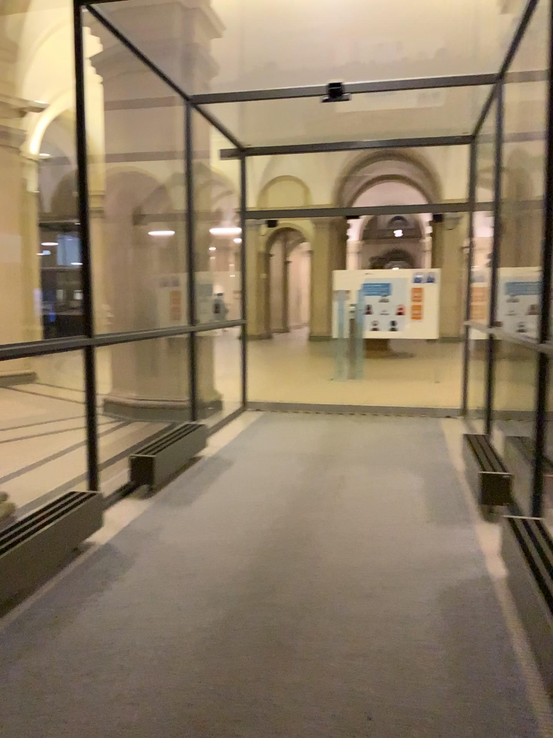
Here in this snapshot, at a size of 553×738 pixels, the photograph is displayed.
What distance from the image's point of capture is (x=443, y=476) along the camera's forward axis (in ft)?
15.4

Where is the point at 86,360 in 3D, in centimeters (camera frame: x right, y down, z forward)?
(-117, 0, 382)

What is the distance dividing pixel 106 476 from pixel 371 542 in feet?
7.07

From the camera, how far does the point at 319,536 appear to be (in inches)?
141

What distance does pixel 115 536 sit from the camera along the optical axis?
3.58 m

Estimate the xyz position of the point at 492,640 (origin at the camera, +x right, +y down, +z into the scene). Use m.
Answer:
(0.88, 1.13, 2.49)

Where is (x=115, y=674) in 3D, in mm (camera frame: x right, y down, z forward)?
(-593, 1161, 2275)

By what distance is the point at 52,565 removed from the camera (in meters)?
3.05

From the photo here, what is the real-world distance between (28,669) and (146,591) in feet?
2.29

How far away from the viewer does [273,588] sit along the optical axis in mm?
2943

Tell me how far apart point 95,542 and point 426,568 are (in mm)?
1833

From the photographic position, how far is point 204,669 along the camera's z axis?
2303mm

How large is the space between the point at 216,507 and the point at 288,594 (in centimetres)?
131

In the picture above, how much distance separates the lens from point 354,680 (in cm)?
223

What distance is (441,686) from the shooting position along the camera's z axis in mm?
2205

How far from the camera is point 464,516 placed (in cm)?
385
